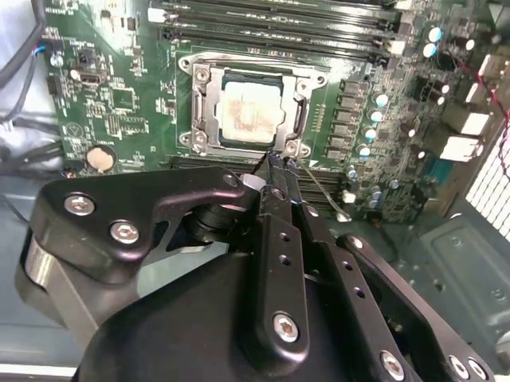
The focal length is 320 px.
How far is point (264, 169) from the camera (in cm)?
15.1
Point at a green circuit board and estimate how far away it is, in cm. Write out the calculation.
Location: (124, 79)
Endpoints: (56, 110), (442, 110)
Apparent size = 442 - 56 = 386 px
Actual size: about 28.6 cm
Distance = focal length * actual size / apparent size = 320 * 28.6 / 386 = 23.7 cm
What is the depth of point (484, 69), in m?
0.20
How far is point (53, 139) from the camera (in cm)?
26.0
